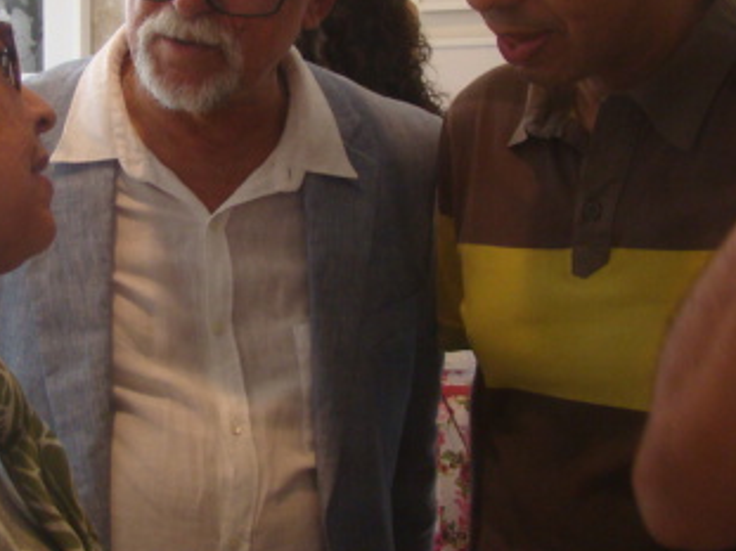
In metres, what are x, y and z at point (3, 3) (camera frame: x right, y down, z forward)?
(-1.04, -0.78, 3.08)

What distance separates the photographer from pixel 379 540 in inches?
59.1

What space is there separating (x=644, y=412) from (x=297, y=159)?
1.88 ft

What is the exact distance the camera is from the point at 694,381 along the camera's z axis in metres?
0.89

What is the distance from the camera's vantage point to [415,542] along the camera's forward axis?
5.62 feet

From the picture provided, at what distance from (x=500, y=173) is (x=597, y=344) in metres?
0.22

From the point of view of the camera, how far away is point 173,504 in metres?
1.39

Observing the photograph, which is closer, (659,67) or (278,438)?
(659,67)

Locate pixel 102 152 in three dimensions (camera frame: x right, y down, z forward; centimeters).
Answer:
(-35, -16, 144)

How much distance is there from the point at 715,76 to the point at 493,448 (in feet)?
1.53

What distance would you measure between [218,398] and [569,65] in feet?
1.99

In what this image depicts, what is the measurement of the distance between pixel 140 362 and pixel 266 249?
22 centimetres

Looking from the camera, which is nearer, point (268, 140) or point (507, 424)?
point (507, 424)

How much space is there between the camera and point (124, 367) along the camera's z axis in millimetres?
1421

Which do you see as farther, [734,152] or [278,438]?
[278,438]

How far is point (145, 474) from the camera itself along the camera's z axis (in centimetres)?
139

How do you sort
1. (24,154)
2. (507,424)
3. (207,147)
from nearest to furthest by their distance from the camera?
(24,154) < (507,424) < (207,147)

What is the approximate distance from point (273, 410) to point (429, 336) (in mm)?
248

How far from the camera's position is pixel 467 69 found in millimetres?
2718

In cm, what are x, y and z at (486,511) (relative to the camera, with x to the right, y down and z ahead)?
(13, 26, 132)

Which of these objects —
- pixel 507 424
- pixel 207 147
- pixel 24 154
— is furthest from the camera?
pixel 207 147

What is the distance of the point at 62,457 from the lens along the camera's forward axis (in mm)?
1103

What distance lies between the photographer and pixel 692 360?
0.89m
